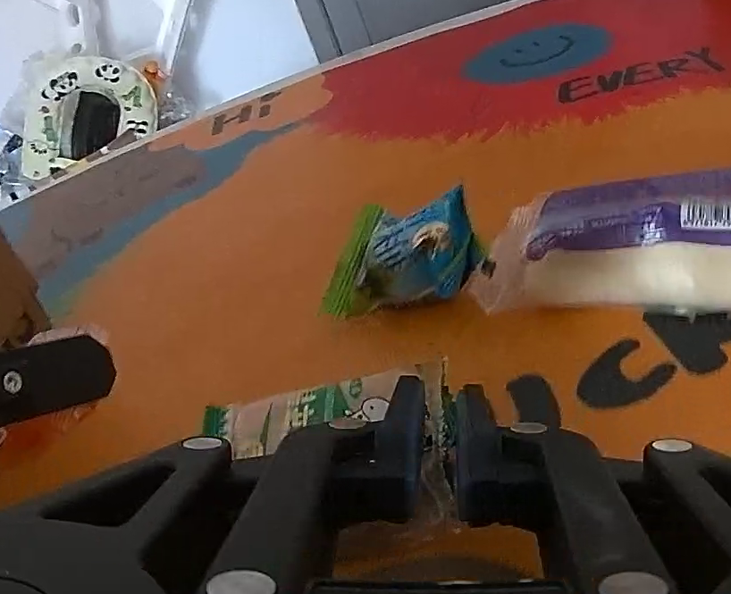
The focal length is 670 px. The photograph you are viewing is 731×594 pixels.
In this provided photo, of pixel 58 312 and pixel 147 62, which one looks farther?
pixel 147 62

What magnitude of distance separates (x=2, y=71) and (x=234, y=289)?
1978 mm

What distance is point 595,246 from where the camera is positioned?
17.9 cm

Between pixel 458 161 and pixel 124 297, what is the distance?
0.183m

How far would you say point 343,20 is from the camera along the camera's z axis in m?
1.818

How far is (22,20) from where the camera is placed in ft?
5.622

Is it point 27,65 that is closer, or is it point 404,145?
point 404,145

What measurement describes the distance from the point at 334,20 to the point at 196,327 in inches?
68.10

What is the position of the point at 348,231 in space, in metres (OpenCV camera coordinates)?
(-0.008, -0.029, 0.300)

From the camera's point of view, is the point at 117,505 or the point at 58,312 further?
the point at 58,312

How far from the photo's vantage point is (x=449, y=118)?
1.176 feet

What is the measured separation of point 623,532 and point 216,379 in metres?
0.204

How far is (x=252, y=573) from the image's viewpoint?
63 mm

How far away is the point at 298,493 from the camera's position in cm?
8.1

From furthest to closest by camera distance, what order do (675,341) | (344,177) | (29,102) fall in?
(29,102)
(344,177)
(675,341)

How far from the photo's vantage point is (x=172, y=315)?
30.0cm

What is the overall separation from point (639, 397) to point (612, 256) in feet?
0.134

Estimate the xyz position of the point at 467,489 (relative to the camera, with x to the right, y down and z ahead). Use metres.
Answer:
(0.015, 0.029, 0.096)

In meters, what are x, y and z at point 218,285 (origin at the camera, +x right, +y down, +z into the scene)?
(-0.068, -0.005, 0.306)

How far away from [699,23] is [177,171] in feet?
1.176

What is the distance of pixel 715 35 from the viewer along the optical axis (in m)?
0.330

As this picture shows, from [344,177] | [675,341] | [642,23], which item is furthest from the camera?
[642,23]

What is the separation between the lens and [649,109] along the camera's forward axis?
292 mm
